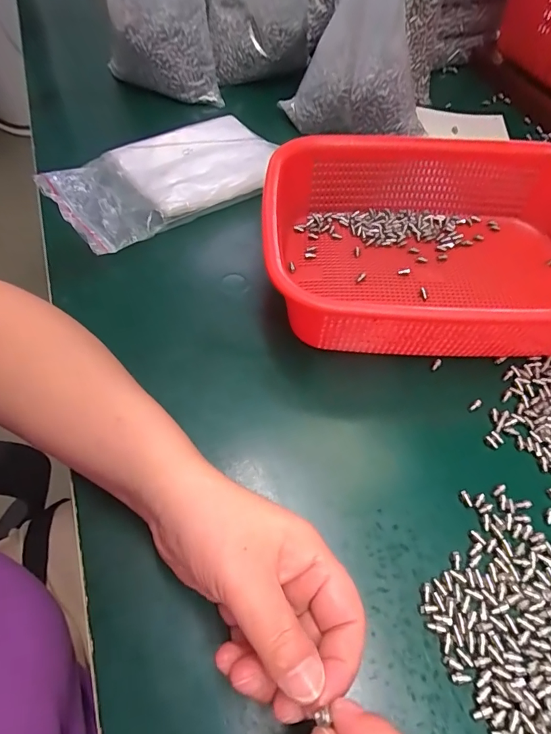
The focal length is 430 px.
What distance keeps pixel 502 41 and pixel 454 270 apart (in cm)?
37.4

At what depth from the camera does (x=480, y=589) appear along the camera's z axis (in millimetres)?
242

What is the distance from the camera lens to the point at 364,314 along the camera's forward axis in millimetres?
266

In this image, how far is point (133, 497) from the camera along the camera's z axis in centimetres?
22.4

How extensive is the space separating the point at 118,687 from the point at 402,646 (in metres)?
0.15

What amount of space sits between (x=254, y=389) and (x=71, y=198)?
0.951 ft

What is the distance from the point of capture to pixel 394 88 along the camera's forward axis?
0.44 m

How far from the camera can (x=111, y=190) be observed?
441mm

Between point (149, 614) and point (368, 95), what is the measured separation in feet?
1.59

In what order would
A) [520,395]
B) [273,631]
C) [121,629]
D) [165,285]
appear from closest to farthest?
[273,631] < [121,629] < [520,395] < [165,285]

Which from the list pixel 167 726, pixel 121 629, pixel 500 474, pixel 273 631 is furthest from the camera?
pixel 500 474

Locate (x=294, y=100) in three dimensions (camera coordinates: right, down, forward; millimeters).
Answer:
(22, -311, 500)

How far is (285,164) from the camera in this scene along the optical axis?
14.60 inches

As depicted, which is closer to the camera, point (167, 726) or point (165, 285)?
point (167, 726)

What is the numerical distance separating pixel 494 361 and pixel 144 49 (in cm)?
109.2

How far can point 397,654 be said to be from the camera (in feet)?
0.75

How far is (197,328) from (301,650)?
25.3 cm

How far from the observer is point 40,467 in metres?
0.48

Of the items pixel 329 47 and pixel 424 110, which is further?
pixel 424 110

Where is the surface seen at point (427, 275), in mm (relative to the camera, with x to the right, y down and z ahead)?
(133, -80, 377)

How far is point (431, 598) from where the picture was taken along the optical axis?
0.785 ft

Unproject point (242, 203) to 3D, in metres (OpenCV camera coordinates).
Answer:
(-0.034, -0.168, 0.440)
